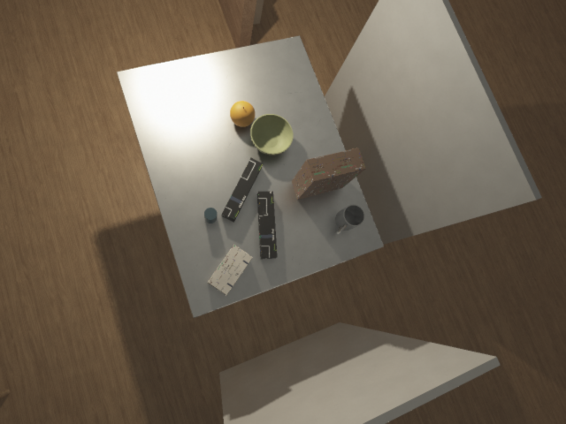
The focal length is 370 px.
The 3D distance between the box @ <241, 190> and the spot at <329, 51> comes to 5 ft.
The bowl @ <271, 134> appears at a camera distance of 4 ft.
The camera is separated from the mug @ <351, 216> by 4 ft.
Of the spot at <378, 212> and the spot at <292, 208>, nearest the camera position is the spot at <292, 208>.
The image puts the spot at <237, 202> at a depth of 4 ft.
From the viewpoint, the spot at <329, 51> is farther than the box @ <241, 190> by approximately 4 ft.
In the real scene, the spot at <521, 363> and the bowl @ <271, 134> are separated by 6 ft, point to point.
